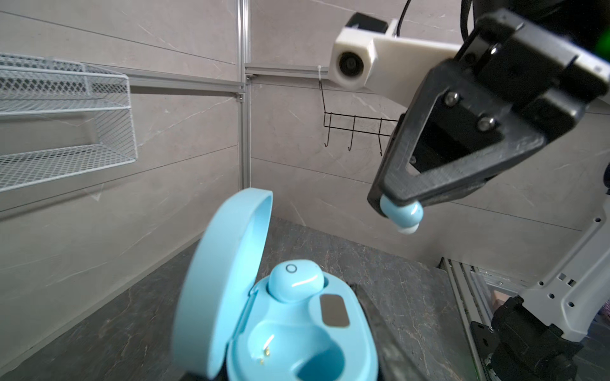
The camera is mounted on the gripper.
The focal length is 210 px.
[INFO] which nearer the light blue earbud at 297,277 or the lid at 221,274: lid
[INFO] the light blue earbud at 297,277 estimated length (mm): 21
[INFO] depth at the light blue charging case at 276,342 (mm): 61
